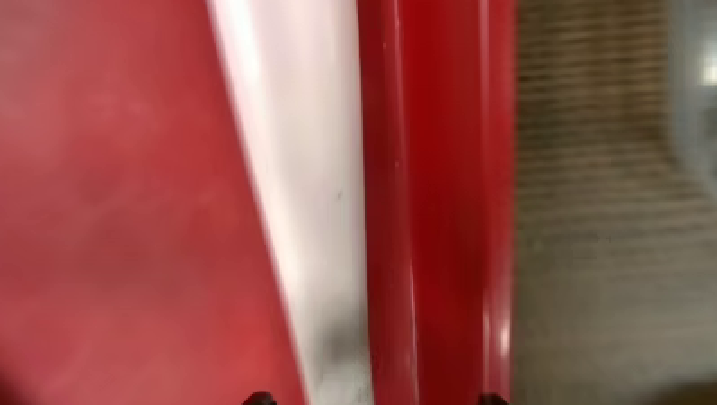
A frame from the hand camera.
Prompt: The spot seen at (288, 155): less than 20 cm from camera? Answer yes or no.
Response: yes

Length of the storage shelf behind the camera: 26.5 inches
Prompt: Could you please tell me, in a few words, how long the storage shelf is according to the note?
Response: 26.5 inches

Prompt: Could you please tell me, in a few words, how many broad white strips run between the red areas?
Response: One white strip

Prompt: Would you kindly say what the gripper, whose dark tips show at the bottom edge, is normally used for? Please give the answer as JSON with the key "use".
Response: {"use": "grasping and holding objects"}

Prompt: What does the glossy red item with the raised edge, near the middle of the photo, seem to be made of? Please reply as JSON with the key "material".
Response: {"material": "plastic"}

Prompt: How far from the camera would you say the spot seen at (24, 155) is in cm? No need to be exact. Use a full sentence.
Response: Relative to the camera, the spot seen at (24, 155) sits at a depth of 10 cm.

